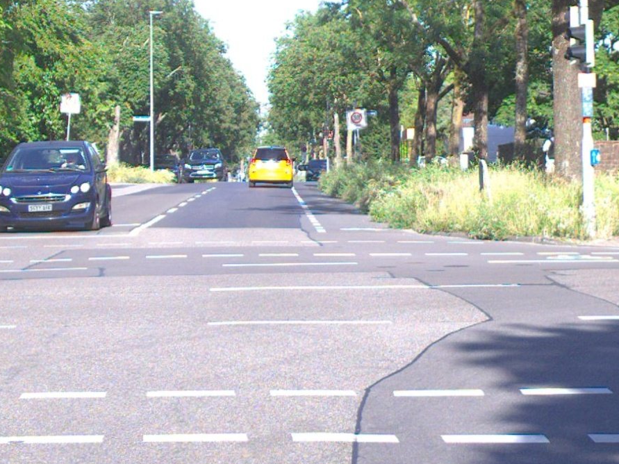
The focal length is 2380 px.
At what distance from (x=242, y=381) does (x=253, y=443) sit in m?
2.59

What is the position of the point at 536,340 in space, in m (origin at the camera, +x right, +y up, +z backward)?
(1.59, -0.75, -16.66)

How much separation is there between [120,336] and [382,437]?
617 centimetres

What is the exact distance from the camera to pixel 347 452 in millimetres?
11119

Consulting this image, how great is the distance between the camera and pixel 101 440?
11402 millimetres

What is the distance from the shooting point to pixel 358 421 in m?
12.3

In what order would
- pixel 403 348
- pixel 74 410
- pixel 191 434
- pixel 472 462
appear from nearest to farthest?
pixel 472 462 → pixel 191 434 → pixel 74 410 → pixel 403 348

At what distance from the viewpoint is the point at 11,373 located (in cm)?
1490

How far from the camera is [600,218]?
32858 millimetres

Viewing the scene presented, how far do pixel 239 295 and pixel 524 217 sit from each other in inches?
499

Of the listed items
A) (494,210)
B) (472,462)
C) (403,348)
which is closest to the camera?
(472,462)

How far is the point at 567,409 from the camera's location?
12.9 metres

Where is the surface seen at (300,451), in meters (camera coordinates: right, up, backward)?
(-0.04, -1.03, -11.22)

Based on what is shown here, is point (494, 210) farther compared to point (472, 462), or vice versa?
point (494, 210)

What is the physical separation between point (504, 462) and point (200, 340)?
247 inches

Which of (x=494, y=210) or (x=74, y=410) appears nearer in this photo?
(x=74, y=410)

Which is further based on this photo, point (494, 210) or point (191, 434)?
point (494, 210)

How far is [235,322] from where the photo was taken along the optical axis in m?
19.0

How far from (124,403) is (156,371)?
5.32 ft

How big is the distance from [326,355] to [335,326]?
271 centimetres

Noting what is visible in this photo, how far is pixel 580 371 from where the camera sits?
1461 centimetres

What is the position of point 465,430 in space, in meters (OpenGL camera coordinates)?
(0.78, -0.99, -12.02)

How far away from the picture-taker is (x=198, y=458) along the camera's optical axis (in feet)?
36.0
